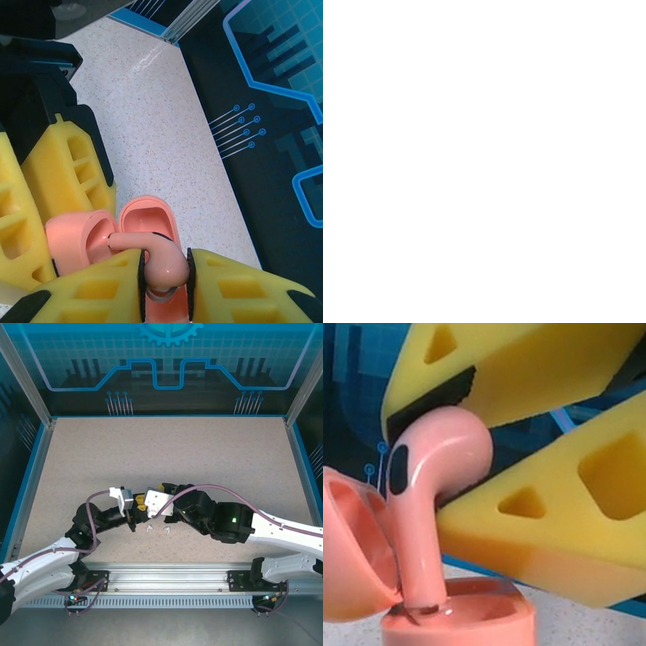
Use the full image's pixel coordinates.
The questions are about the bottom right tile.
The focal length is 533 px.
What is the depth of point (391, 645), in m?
0.066
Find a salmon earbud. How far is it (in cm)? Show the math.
Location: (429, 490)
Edge pixels: (400, 582), (459, 406)
Apparent size = √((459 - 400)² + (582 - 406)²) = 186 px
Physical size ≈ 2.8 cm
Depth = focal length × physical size / apparent size = 533 × 2.8 / 186 = 8.0 cm
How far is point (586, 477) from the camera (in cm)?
7.7
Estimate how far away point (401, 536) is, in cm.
7.4
